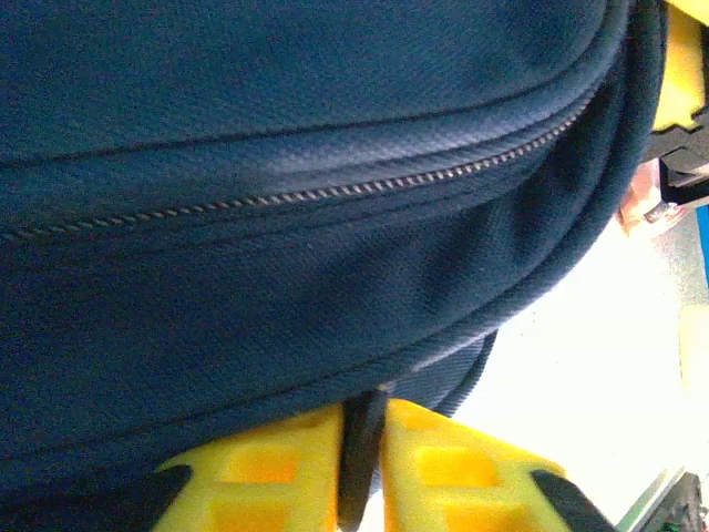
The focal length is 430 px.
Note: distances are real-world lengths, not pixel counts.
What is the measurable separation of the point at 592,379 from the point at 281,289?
0.345 metres

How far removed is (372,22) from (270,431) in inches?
2.75

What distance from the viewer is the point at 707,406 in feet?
1.450

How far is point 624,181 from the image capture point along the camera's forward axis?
83 millimetres

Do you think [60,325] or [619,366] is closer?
[60,325]

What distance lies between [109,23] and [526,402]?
0.300m

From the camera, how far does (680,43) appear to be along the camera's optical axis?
0.302 feet

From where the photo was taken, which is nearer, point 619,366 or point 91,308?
point 91,308

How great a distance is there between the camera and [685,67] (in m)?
0.093

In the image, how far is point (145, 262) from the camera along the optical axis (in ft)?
0.222

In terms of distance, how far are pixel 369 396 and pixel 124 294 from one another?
45 millimetres

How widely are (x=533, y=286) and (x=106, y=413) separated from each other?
77 mm

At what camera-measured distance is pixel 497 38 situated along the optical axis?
76 mm

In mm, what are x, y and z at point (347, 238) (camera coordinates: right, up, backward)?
(-1, 5, -74)

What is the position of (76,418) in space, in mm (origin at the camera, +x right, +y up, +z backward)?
(-45, -25, -69)

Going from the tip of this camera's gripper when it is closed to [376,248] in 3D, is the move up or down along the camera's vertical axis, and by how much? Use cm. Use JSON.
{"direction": "up", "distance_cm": 3.7}

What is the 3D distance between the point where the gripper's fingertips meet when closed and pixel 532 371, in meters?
0.237

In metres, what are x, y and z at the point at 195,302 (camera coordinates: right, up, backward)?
(-0.027, -0.006, -0.072)

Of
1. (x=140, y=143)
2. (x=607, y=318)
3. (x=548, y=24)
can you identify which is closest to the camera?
(x=140, y=143)

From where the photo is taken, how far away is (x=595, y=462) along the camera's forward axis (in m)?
0.333

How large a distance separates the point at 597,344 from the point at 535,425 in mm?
104

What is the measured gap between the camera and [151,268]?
0.225 ft

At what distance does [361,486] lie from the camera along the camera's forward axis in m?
0.080

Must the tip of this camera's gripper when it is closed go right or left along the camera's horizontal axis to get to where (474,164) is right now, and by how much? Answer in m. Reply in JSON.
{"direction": "right", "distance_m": 0.020}

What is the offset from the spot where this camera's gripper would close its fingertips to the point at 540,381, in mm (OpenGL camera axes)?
(128, -47, -205)

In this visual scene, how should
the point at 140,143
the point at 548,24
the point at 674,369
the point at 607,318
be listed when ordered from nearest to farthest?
the point at 140,143, the point at 548,24, the point at 607,318, the point at 674,369

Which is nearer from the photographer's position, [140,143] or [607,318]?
[140,143]
